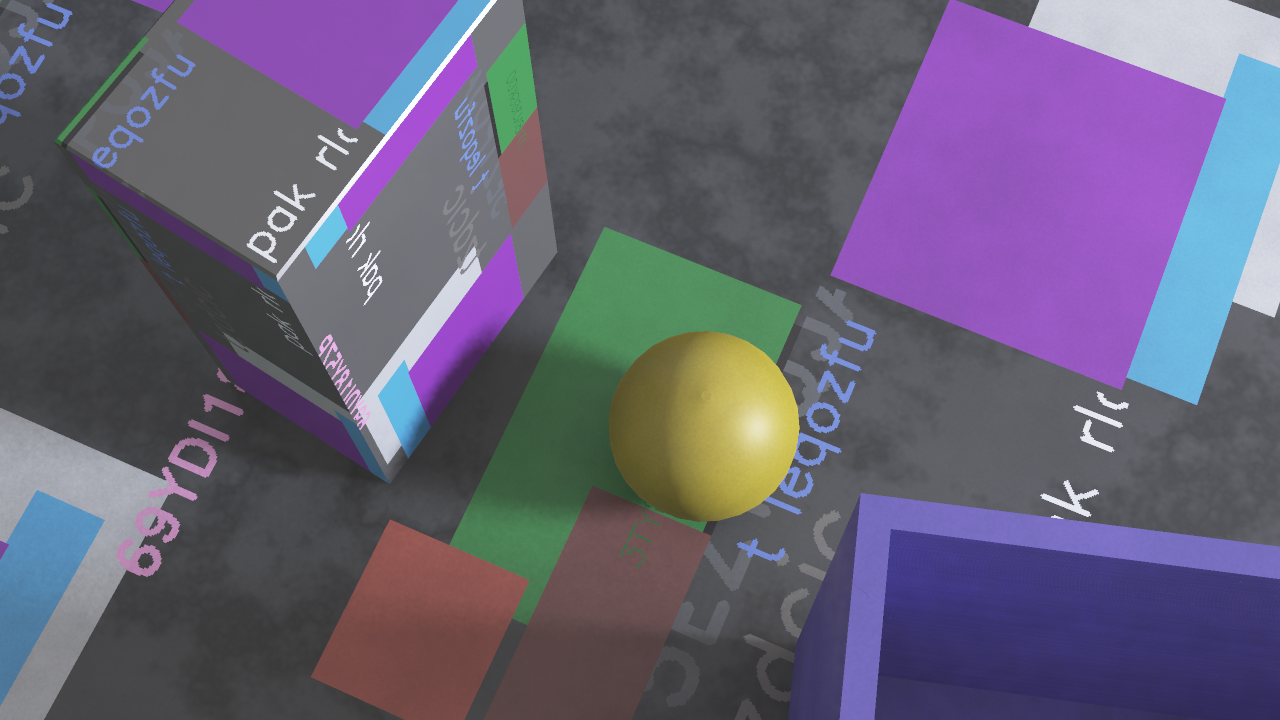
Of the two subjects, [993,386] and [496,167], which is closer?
[496,167]

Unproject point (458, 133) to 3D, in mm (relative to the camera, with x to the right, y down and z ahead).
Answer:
(-45, -56, 414)

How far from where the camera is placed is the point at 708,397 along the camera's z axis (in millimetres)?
470

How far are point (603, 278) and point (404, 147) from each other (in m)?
0.163

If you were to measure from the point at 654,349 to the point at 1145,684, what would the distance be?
16.6cm

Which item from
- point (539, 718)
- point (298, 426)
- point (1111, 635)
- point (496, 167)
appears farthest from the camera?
point (298, 426)

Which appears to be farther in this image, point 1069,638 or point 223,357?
point 223,357

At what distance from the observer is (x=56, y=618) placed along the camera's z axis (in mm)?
507

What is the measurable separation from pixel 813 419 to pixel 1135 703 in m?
0.128

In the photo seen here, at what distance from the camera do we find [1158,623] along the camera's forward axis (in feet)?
1.266

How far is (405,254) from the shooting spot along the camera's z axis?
0.426 metres

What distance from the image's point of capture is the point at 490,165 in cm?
44.6

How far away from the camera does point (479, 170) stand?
441 mm

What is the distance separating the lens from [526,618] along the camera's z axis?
1.660 ft

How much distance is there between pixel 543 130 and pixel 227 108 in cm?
19.4

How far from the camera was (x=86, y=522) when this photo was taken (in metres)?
0.518

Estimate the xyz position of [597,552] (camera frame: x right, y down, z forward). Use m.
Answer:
(-0.013, 0.059, 0.513)
